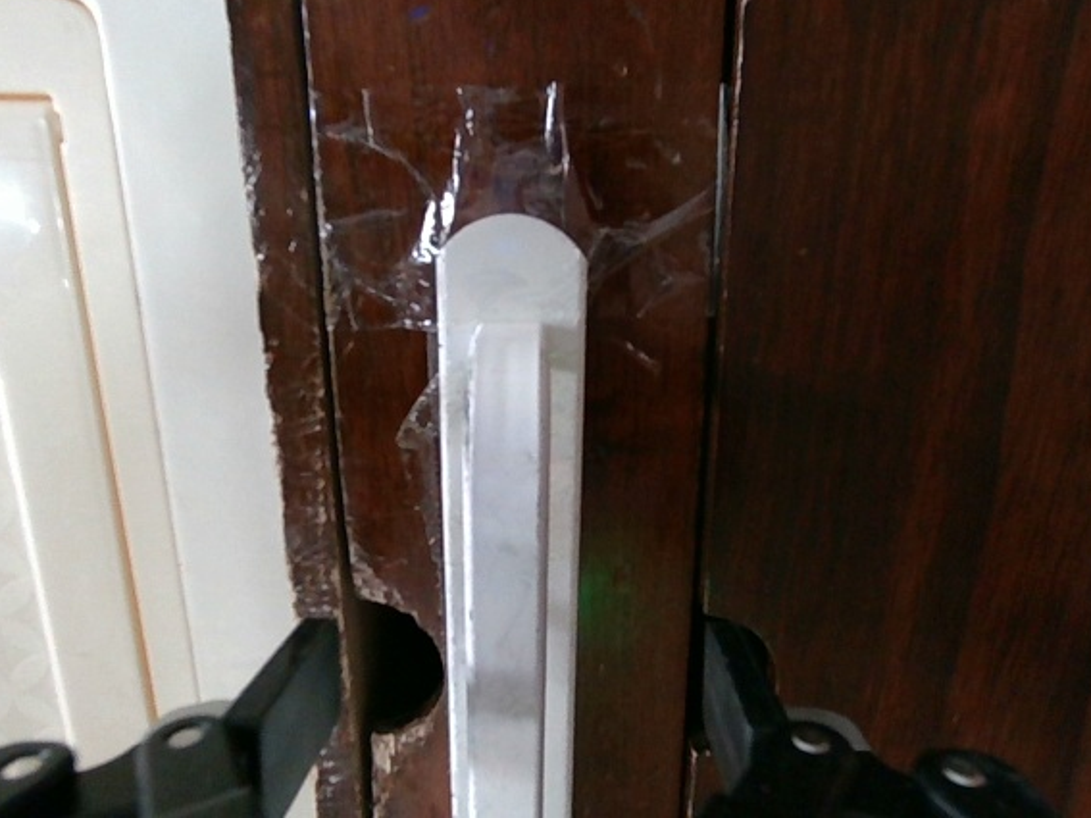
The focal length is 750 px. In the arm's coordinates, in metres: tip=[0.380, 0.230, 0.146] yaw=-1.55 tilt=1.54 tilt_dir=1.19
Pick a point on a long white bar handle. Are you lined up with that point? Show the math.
Long white bar handle: pixel (512, 274)
Going straight down, the gripper lands at: (512, 606)
Error right in the image ≈ 0.031 m
Error up in the image ≈ 0.065 m
Image right, in the arm's axes = (cos(yaw), sin(yaw)) = (cos(-1.55), sin(-1.55)) = (0.021, -1.000)
Image up, in the arm's axes = (-sin(yaw), cos(yaw)) = (1.000, 0.021)
Move = error right × image right + error up × image up = 0.031 × (0.021, -1.000) + 0.065 × (1.000, 0.021) = (0.066, -0.030) m
Goal = tip + move = (0.380, 0.230) + (0.066, -0.030) = (0.446, 0.200) m
Distance to move = √(0.066² + (-0.030)²) = 0.072 m
Lined up (within 0.02 m)? 0.072 ≥ 0.02, so no
